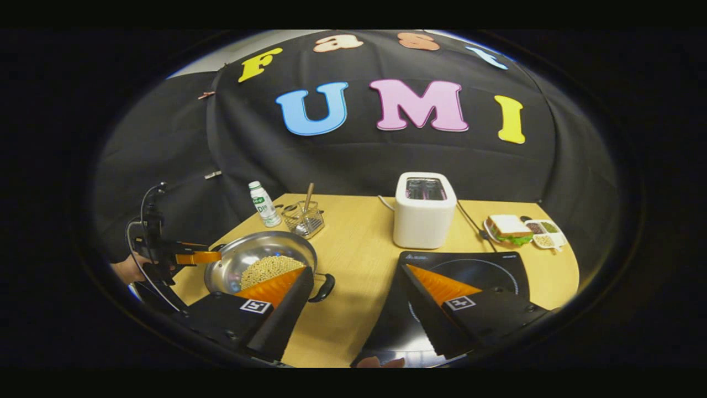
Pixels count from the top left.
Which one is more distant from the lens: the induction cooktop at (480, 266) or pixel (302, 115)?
pixel (302, 115)

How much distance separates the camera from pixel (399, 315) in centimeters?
19.2

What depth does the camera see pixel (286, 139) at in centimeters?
71.9

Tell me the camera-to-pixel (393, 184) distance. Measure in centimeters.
75.1

